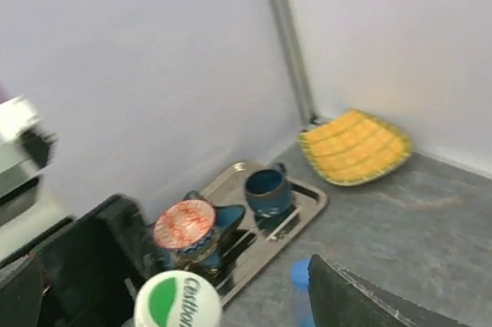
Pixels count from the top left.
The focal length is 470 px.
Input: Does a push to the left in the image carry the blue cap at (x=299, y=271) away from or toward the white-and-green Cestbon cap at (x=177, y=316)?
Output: Toward
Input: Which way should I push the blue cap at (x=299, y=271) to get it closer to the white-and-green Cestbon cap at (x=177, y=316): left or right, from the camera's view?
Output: Left
